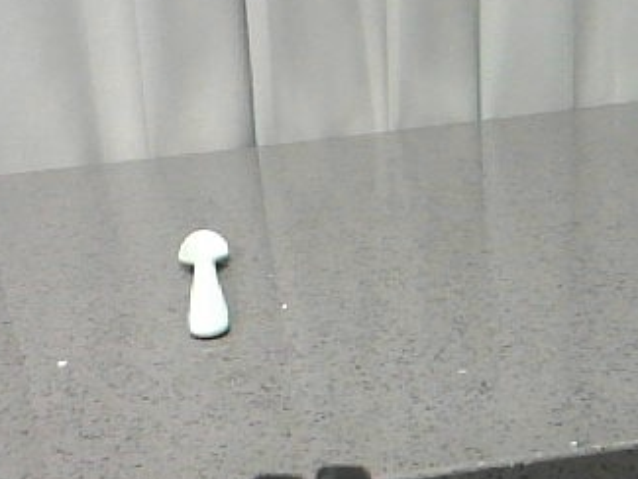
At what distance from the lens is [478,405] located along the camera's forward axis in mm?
416

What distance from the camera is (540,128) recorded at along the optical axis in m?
0.93

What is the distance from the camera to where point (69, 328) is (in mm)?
542

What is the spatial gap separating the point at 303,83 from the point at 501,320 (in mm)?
515

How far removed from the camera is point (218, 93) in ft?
3.15

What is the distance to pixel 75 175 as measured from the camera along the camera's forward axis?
0.91m

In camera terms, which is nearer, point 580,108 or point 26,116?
point 26,116

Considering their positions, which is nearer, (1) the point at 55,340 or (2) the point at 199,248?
(1) the point at 55,340

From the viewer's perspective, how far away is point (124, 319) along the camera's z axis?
0.55m

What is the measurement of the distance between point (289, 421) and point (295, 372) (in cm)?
4.9

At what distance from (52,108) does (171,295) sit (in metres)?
0.43

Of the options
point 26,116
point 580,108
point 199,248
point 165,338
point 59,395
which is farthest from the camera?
point 580,108

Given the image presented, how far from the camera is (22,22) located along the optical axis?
911 millimetres

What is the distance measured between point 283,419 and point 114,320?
6.50 inches

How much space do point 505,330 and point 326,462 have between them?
0.15m

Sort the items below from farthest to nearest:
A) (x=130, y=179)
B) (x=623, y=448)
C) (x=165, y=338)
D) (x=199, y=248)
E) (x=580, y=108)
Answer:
(x=580, y=108)
(x=130, y=179)
(x=199, y=248)
(x=165, y=338)
(x=623, y=448)

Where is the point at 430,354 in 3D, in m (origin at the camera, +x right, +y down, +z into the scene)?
(0.054, 0.056, 0.470)

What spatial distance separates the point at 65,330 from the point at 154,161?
42.2 centimetres

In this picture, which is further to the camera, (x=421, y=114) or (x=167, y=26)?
(x=421, y=114)

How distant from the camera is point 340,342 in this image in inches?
19.39

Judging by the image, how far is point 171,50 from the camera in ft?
3.08

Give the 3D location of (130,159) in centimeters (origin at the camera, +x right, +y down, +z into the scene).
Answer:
(-18.6, -7.8, 96.3)

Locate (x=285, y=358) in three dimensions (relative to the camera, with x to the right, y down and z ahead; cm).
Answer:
(-1.7, 5.9, 47.9)
